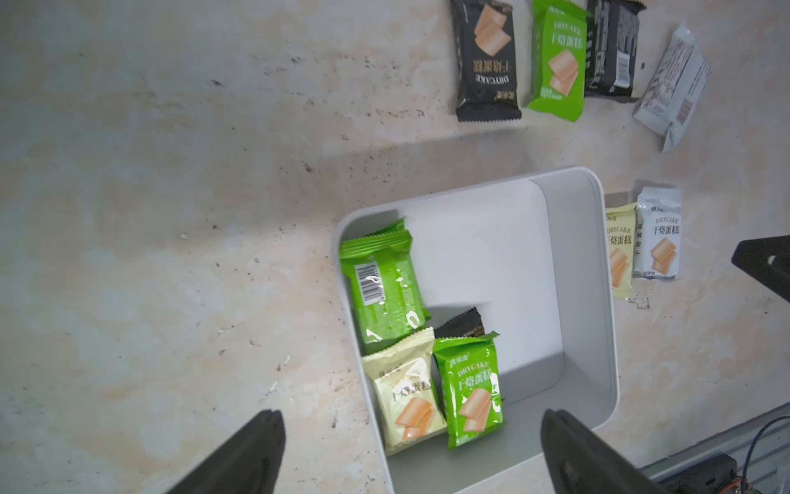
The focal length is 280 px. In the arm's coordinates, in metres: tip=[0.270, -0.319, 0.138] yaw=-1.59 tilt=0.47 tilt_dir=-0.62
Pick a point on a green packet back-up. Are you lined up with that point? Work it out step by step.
Green packet back-up: pixel (385, 296)
Where the gripper would land: (362, 324)
Gap right in the image ≈ 0.016 m
Gap up in the image ≈ 0.017 m
Image right, in the arm's axes = (cos(yaw), sin(yaw)) = (cos(-1.59), sin(-1.59)) = (-0.019, -1.000)
Image up, in the arm's axes = (-sin(yaw), cos(yaw)) = (1.000, -0.019)
Move = gap right · image right + gap up · image up = 0.016 · (-0.019, -1.000) + 0.017 · (1.000, -0.019) = (0.017, -0.016) m
New position = tip + move = (0.270, -0.319) + (0.017, -0.016) = (0.287, -0.335) m
Length of the move = √(0.017² + (-0.016)²) = 0.023 m
Lined up (within 0.02 m)? 0.023 ≥ 0.02, so no
